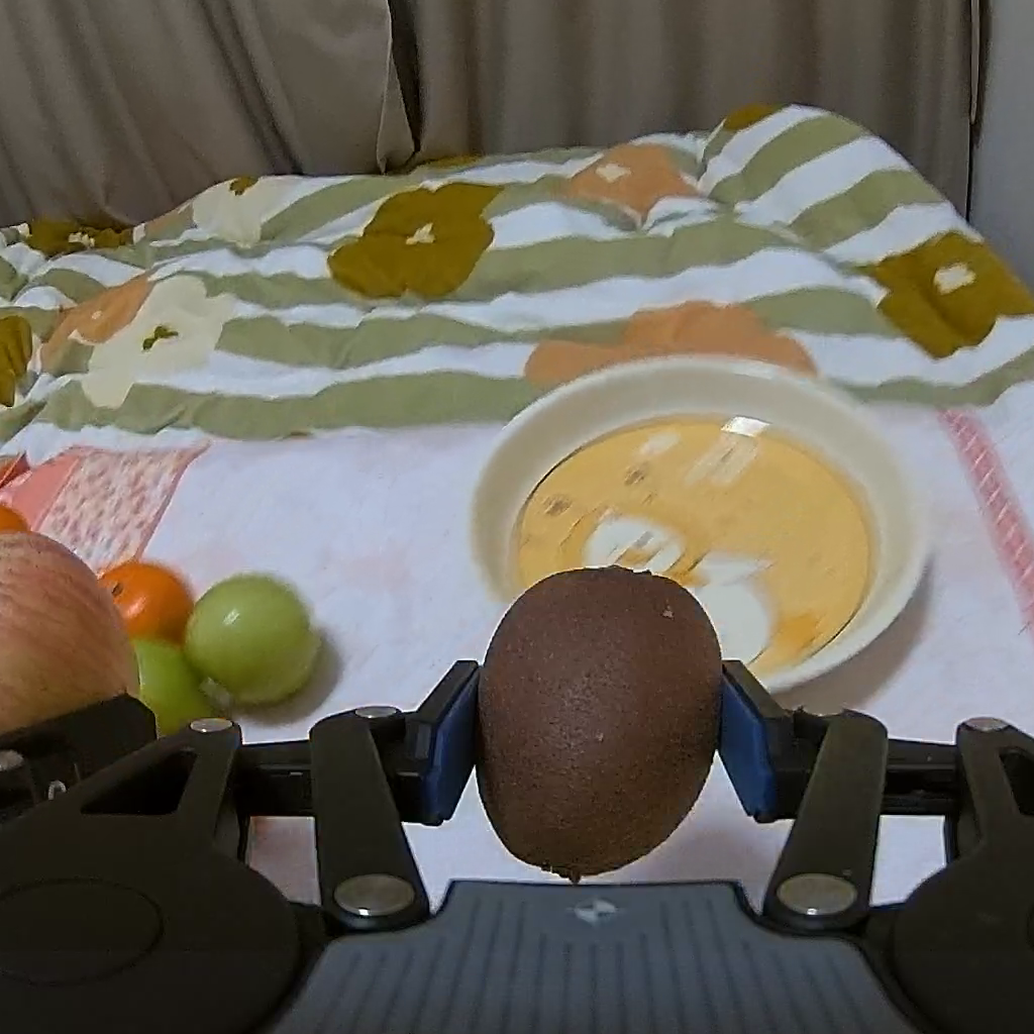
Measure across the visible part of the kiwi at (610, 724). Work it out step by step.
Real size: about 4.0 cm
Edges: (479, 718), (717, 729)
Apparent size = sqrt((717 - 479)^2 + (729 - 718)^2) = 238 px
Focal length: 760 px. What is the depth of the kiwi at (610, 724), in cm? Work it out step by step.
Depth = focal length * real size / apparent size = 760 * 4.0 / 238 = 12.8 cm
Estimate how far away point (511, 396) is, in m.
0.727
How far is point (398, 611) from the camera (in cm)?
33.1
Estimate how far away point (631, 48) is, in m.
1.188
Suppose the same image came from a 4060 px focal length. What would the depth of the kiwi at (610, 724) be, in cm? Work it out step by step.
Depth = focal length * real size / apparent size = 4060 * 4.0 / 238 = 68.2 cm
